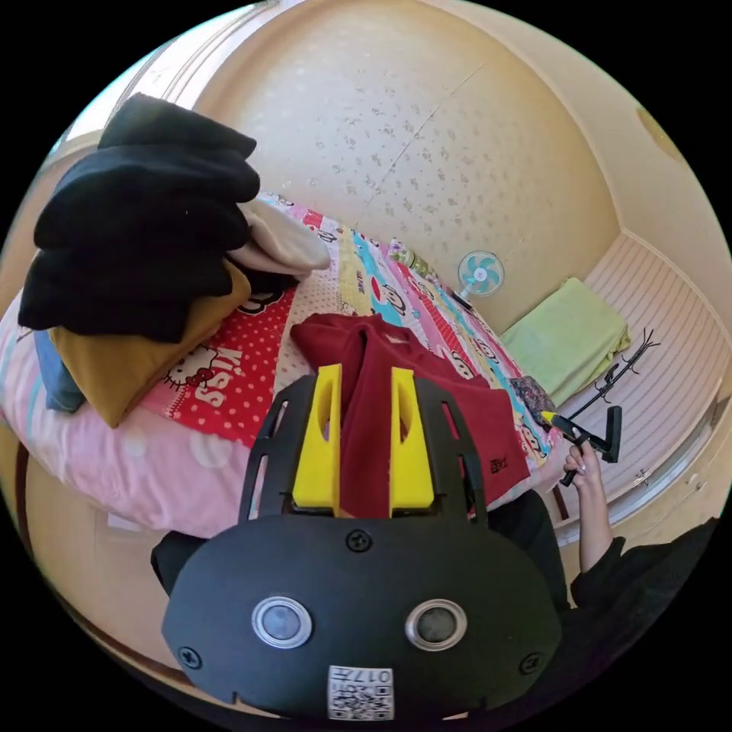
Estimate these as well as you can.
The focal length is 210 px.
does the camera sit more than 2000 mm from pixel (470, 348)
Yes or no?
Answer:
no
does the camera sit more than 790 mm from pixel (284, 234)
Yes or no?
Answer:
no
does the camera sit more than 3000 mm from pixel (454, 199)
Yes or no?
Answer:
no
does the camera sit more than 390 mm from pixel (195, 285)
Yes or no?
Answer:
no
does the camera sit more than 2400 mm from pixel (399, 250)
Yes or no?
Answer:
no
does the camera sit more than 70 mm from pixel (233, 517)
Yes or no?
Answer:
yes
